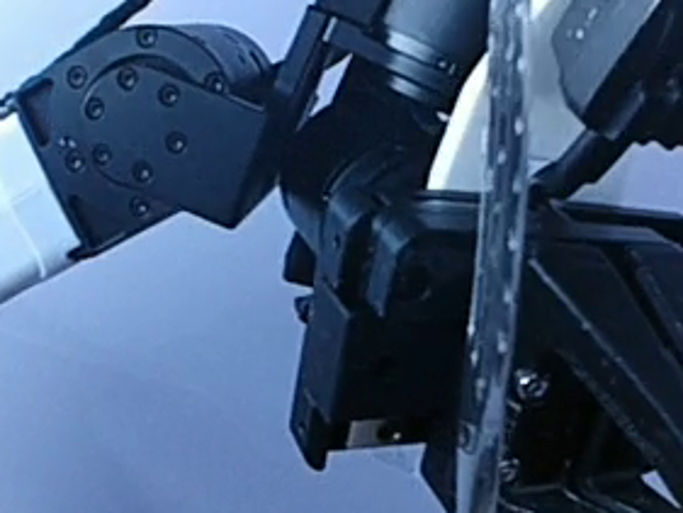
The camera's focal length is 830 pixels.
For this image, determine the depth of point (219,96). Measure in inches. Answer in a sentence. Point (219,96) is at a depth of 8.9 in.
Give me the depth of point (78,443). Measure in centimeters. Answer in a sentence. Along the camera's viewing axis, point (78,443) is 57.0 cm out.
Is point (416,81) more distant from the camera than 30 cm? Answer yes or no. no
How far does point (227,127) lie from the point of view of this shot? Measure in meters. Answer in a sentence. Point (227,127) has a depth from the camera of 0.227 m.
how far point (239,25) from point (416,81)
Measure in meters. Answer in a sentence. The estimated distance from point (416,81) to point (239,25) is 0.364 m.
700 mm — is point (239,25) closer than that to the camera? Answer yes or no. yes
